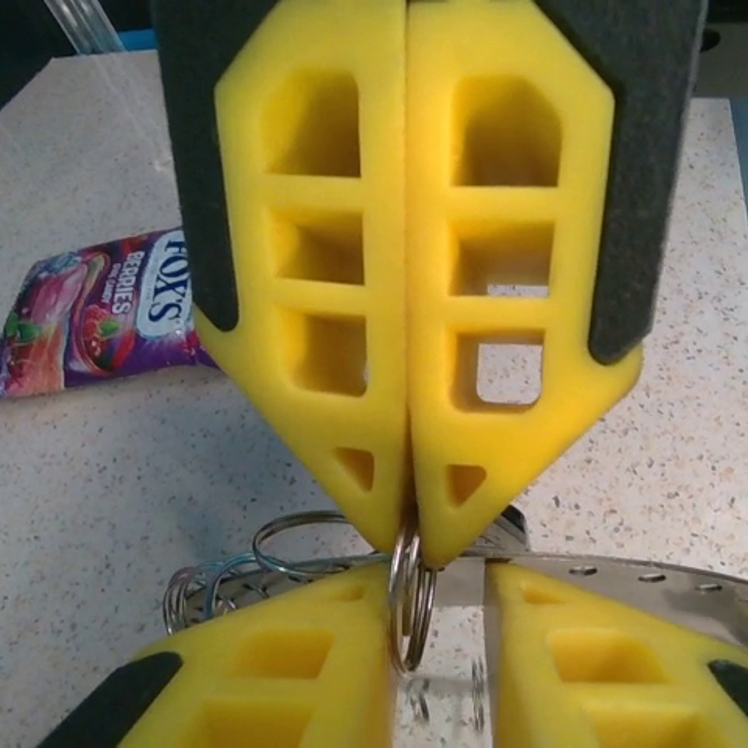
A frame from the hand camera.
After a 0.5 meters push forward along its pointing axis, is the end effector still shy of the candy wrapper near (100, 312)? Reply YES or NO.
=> NO
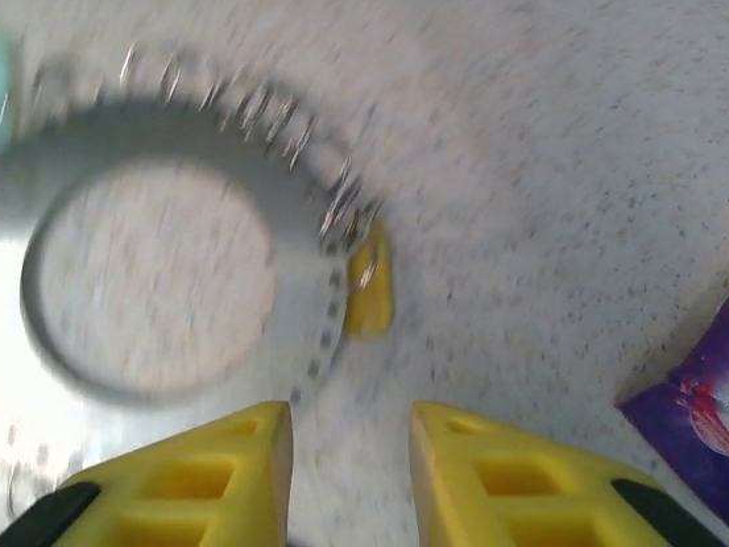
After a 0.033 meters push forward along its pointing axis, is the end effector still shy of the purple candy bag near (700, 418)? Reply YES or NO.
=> YES
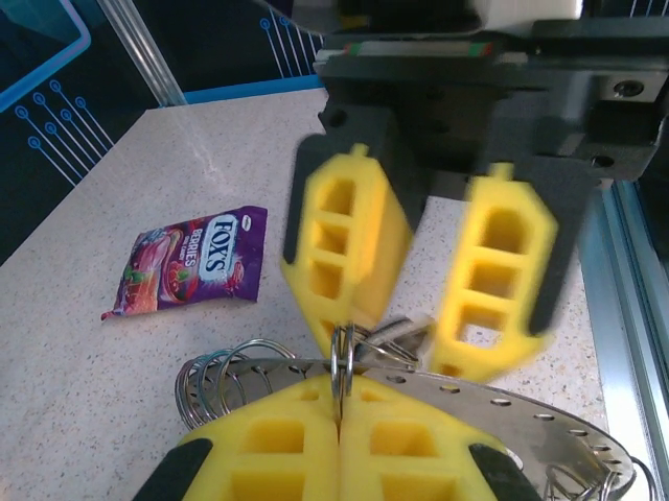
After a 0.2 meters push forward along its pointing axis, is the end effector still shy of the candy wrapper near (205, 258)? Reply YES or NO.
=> YES
